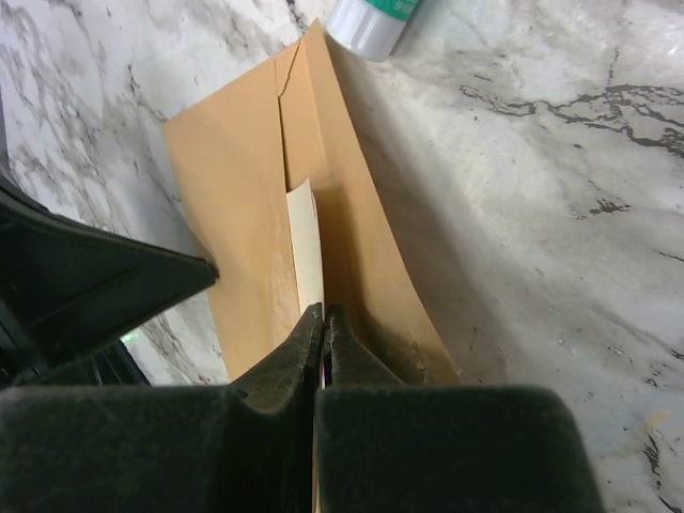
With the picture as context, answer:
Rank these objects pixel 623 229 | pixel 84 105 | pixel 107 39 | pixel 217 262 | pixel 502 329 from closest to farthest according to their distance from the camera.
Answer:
pixel 623 229
pixel 502 329
pixel 217 262
pixel 107 39
pixel 84 105

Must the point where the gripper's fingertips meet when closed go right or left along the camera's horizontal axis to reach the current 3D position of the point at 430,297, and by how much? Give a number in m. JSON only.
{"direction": "right", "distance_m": 0.034}

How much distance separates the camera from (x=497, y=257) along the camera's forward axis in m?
0.119

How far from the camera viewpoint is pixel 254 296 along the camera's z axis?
19.7cm

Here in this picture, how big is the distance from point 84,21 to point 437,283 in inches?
10.57

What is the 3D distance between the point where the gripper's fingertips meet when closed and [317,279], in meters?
0.014

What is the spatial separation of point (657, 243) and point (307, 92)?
0.374 feet

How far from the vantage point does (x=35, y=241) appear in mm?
171

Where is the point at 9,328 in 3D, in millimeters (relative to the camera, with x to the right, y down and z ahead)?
(-134, 28, 165)

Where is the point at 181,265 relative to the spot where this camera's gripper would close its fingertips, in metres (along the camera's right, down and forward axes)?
(-0.074, -0.017, 0.055)

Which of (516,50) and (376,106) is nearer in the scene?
(516,50)

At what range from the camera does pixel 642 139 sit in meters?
0.091

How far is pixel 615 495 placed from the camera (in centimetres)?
11.4

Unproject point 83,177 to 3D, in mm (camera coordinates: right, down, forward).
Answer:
(-198, -62, 313)

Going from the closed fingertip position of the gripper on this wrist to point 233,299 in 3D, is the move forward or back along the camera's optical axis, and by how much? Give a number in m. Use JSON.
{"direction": "forward", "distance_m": 0.062}

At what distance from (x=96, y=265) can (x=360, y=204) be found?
4.95 inches

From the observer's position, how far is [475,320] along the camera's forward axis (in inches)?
5.07

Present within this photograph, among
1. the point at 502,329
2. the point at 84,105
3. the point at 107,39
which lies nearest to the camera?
the point at 502,329

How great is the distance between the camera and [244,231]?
19.1 centimetres

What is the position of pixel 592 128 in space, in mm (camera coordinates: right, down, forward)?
(58, -30, 97)

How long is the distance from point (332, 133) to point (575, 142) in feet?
0.244

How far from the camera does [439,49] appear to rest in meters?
0.115

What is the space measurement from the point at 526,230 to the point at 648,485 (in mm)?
73

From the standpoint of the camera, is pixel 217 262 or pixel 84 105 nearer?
pixel 217 262

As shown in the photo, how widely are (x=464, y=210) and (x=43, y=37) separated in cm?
34.1

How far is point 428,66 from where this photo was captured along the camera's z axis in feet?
0.390

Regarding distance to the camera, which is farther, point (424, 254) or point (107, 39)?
point (107, 39)
